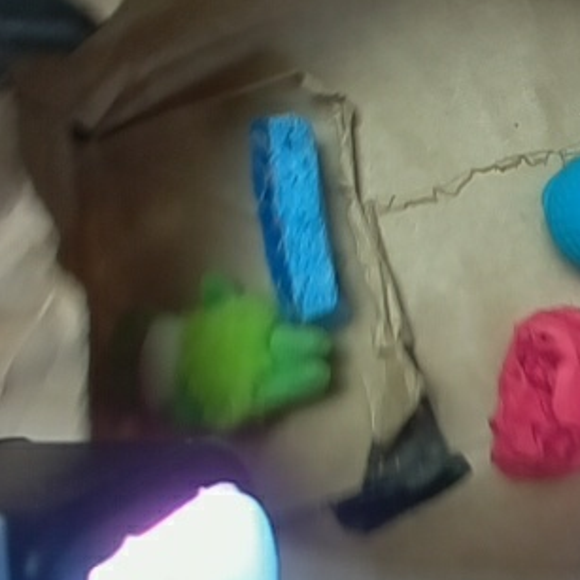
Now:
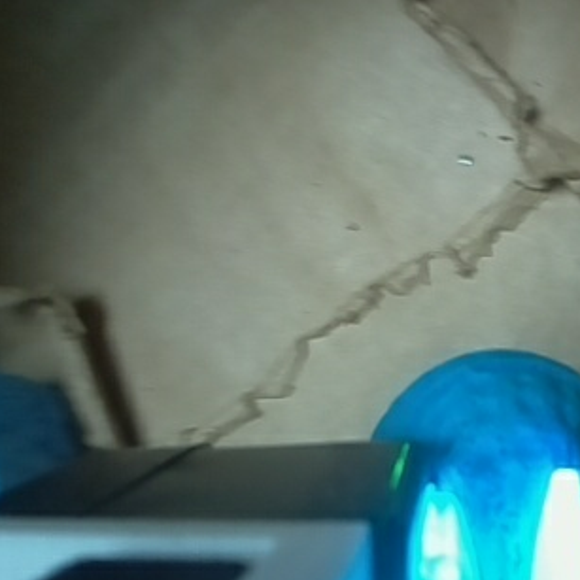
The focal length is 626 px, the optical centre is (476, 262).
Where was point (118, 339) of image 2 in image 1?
[362, 136]
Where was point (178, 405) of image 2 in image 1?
[388, 182]
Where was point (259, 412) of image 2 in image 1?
[436, 199]
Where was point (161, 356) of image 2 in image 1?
[387, 153]
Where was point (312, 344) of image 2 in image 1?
[476, 174]
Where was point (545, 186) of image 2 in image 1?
out of view
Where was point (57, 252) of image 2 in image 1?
[337, 75]
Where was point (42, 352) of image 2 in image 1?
[316, 127]
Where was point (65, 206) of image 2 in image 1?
[351, 52]
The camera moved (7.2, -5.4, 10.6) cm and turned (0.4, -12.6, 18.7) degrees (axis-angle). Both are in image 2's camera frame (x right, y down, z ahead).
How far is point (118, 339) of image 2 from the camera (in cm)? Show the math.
Match in image 1: (362, 136)
Lens distortion: too large to triangulate
Estimated depth ≈ 12.9 cm
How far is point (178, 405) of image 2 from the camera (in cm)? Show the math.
Match in image 1: (388, 182)
Lens distortion: small
Without the rotation = (388, 182) rotated by (-0.4, 12.6, -18.7) degrees = (504, 197)
Parallax in x = 504 - 178 = 326 px
Pixels from centre = 504 - 476 = 28 px
Depth = (focal length · move right - pixels from centre · move ahead) / parallax = (626 · 7.2 - 28 · 10.6) / 326 = (4507.2 - 296.8) / 326 = 4210.4 / 326 = 12.9 cm
